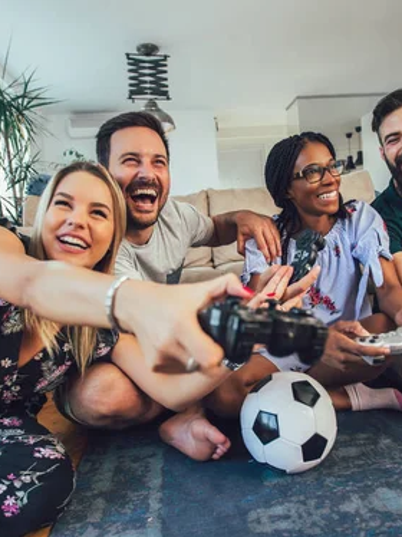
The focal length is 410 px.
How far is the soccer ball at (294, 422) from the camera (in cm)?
103.3
